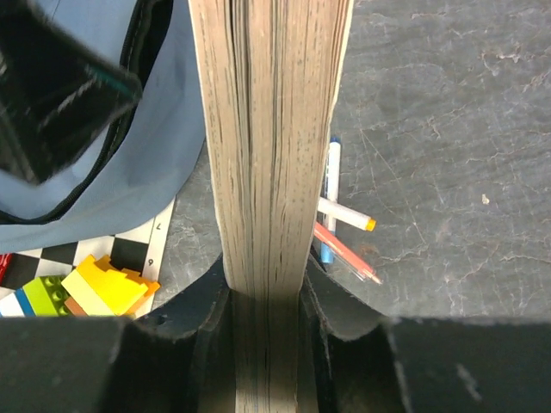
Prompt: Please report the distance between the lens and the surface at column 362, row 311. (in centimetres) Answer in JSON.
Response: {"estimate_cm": 8.2}

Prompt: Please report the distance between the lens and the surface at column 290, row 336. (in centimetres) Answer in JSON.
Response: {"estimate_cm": 10.2}

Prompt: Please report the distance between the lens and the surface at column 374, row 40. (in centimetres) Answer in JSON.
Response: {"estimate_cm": 38.8}

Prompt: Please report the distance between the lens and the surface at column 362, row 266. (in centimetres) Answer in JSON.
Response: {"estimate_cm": 33.5}

